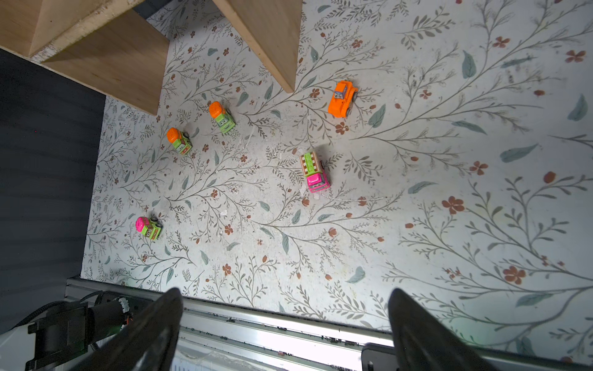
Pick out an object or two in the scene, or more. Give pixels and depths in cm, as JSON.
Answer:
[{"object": "desk", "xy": [449, 154], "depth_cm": 24.6}]

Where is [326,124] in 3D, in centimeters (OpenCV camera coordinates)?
(6.3, -8.1, 32.2)

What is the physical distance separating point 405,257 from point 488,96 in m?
0.20

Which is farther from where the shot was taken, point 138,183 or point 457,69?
point 138,183

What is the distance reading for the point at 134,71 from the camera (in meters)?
0.48

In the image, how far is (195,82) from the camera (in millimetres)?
480

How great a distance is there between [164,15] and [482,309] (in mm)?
868

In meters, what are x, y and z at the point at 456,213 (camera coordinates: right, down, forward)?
(0.193, 0.035, 0.235)

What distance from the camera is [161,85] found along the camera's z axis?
53.9 centimetres

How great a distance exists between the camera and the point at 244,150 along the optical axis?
1.270 ft

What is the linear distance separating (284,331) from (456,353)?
0.30 m

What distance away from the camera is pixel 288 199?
33.2 centimetres

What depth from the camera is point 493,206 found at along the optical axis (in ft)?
0.73

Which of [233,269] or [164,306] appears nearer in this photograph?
[164,306]

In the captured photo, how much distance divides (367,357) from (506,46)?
1.221ft

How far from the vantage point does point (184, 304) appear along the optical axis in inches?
15.54

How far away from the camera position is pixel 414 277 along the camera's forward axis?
0.24 meters

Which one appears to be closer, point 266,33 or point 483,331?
point 483,331
